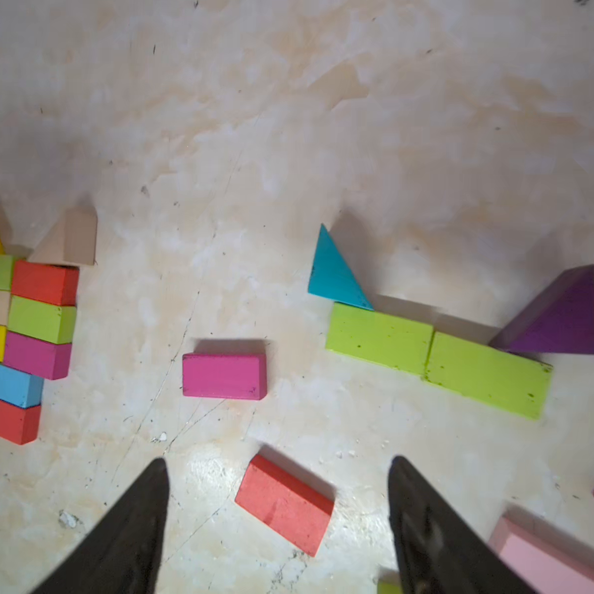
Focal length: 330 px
fingertip proximity the magenta block at (38, 357) or the skewed magenta brick at (217, 376):
the skewed magenta brick
fingertip plane to the pink brick at (540, 564):
3.6 cm
the pink brick at (540, 564) lateral side:
right
